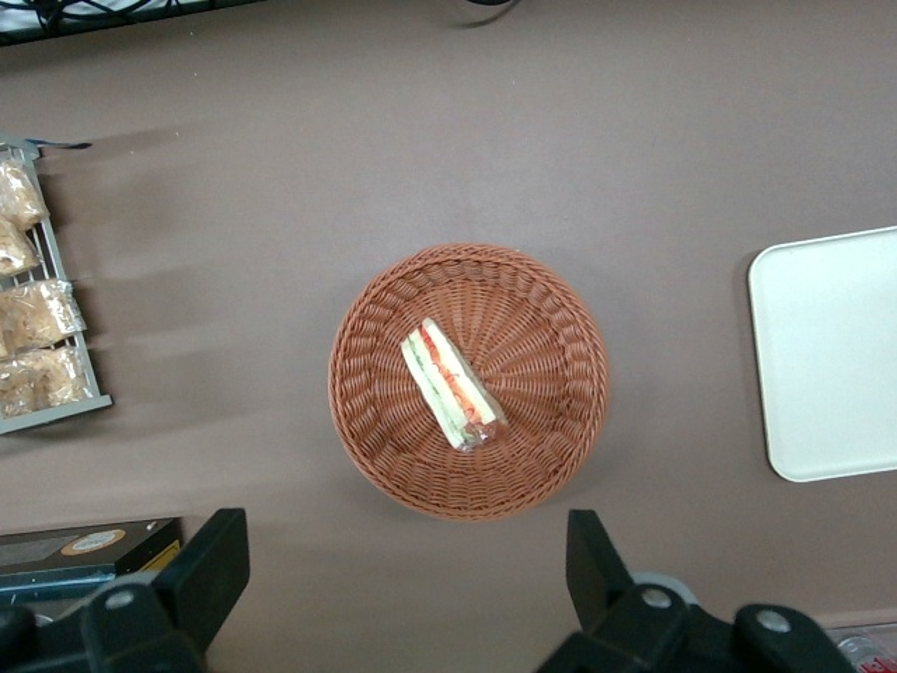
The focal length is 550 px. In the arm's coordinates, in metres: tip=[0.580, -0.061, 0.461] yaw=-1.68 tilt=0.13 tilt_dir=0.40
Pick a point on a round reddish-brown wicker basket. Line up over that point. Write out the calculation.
Round reddish-brown wicker basket: pixel (527, 335)
Going straight down, the gripper lands at: (462, 379)
Error right in the picture ≈ 0.068 m
Error up in the picture ≈ 0.039 m
Picture right, in the arm's axes = (cos(yaw), sin(yaw)) = (cos(-1.68), sin(-1.68)) = (-0.109, -0.994)
Picture up, in the arm's axes = (-sin(yaw), cos(yaw)) = (0.994, -0.109)
Move = error right × picture right + error up × picture up = 0.068 × (-0.109, -0.994) + 0.039 × (0.994, -0.109) = (0.031, -0.072) m
New position = tip + move = (0.580, -0.061) + (0.031, -0.072) = (0.611, -0.133) m
Distance to move = √(0.031² + (-0.072)²) = 0.078 m
Lined up before moving (within 0.02 m)? 0.078 ≥ 0.02, so no
